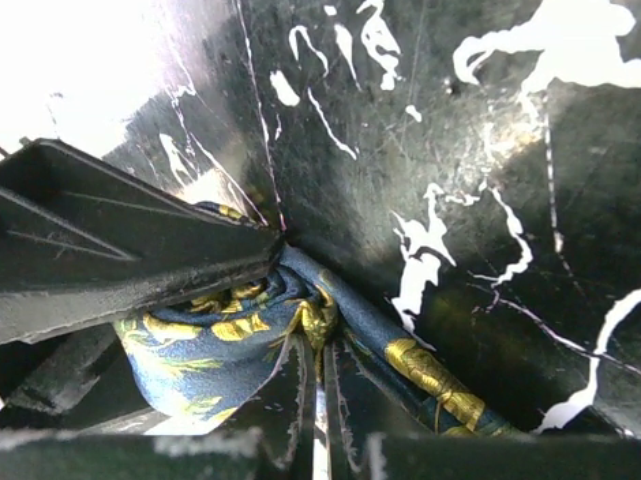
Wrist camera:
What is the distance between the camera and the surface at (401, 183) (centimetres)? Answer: Close to 8.6 cm.
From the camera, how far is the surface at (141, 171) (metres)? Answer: Its depth is about 0.233 m.
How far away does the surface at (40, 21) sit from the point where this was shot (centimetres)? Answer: It's 20.0 cm away.
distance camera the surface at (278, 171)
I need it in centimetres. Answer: 12.1 cm from the camera.
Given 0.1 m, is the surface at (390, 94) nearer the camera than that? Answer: yes
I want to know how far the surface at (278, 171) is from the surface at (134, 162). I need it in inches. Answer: roughly 5.3 in
